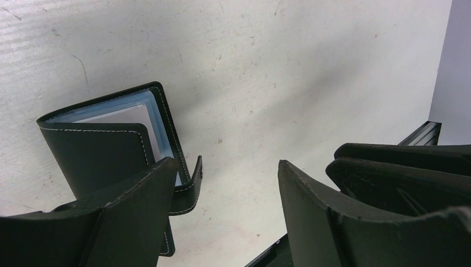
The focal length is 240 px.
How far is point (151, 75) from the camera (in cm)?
18.2
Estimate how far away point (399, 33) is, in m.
0.349
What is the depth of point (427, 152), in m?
0.134
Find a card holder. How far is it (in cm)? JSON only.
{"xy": [102, 151], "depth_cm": 14.2}
